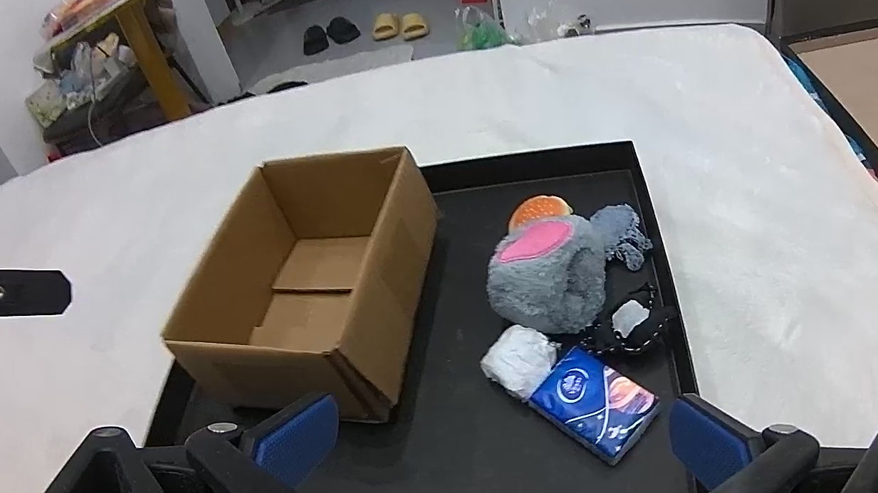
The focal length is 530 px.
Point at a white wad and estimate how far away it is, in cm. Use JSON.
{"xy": [520, 358], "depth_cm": 36.3}
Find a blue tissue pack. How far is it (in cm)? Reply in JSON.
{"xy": [593, 405], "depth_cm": 33.7}
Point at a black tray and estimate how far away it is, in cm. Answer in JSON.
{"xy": [490, 476], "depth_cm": 33.9}
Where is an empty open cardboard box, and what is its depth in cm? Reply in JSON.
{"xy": [312, 291], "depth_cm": 46.6}
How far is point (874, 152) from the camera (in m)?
0.470
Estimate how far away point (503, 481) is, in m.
0.335
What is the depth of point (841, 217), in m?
0.424
